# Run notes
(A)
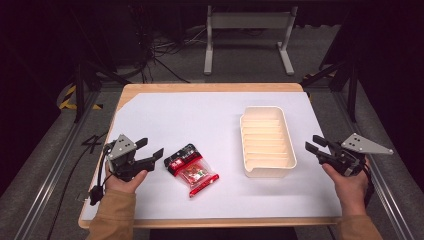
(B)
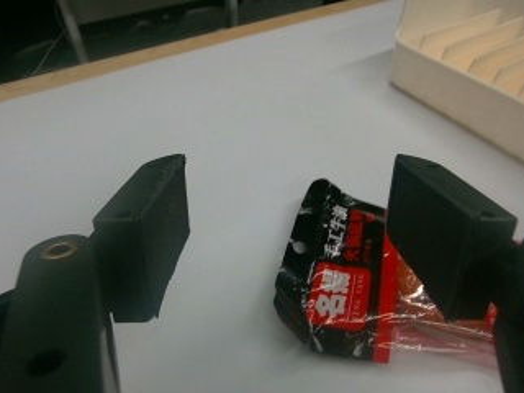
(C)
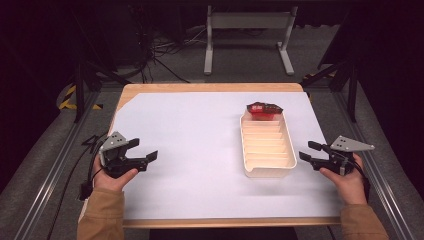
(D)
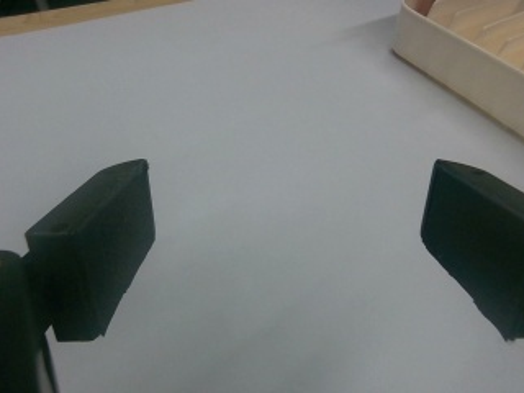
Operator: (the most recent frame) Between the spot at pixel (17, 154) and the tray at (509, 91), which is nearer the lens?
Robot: Between the tray at (509, 91) and the spot at pixel (17, 154), the one closer to the camera is the spot at pixel (17, 154).
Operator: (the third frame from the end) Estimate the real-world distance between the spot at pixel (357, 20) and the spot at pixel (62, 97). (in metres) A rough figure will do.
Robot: The estimated distance from the spot at pixel (62, 97) to the spot at pixel (357, 20) is 0.41 metres.
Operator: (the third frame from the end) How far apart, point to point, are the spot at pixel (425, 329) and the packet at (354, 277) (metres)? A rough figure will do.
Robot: From the spot at pixel (425, 329) to the packet at (354, 277) it is 0.05 metres.
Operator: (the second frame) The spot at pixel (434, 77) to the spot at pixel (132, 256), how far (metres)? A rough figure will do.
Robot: The direct distance between the spot at pixel (434, 77) and the spot at pixel (132, 256) works out to 0.34 metres.
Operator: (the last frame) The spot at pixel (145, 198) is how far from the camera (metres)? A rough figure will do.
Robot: The distance between the lens and the spot at pixel (145, 198) is 0.09 metres.
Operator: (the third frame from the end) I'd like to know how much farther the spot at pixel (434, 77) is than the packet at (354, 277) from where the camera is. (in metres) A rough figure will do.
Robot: Subtracting the depth of the packet at (354, 277) from that of the spot at pixel (434, 77) gives 0.12 metres.
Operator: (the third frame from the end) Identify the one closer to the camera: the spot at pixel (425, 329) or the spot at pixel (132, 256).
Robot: Comparing how far the spot at pixel (425, 329) and the spot at pixel (132, 256) are from the camera, the nearer is the spot at pixel (132, 256).
